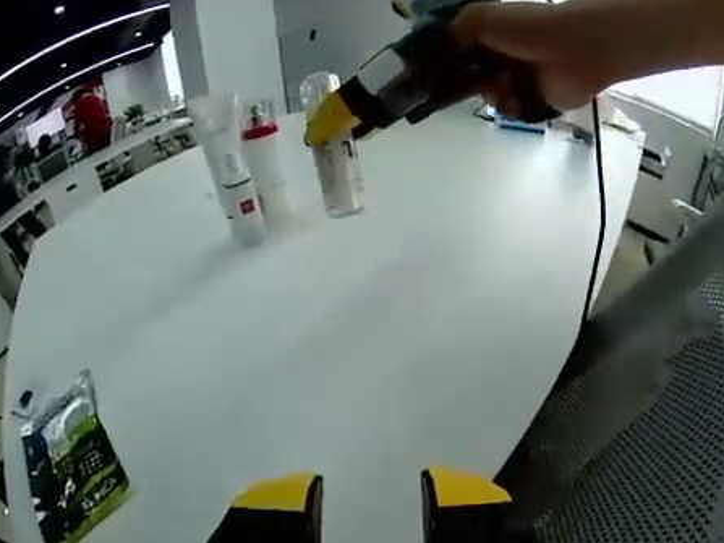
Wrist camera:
The tall white bottle located at (219, 135) sits 33.9 cm from the camera.
Along the camera's viewing axis, the red-capped bottle located at (264, 161) is 37.8 cm out.
The front-to-back separation from the small bottle located at (243, 200) back to the spot at (191, 182) is 30.6 cm.
Measured in 3D, the distance from the tall white bottle located at (219, 135) to the red-capped bottle located at (264, 161) is 6.4 cm.
Behind the spot at (502, 386), at a greater camera distance, sits the white counter located at (368, 329), by 5.7 cm.
Between the spot at (336, 477) and the spot at (481, 133), the one lying at greater depth is the spot at (481, 133).
The picture puts the spot at (316, 119) at a depth of 23.1 cm.
From the look of it, the spot at (219, 268) is 36.4 cm from the camera.
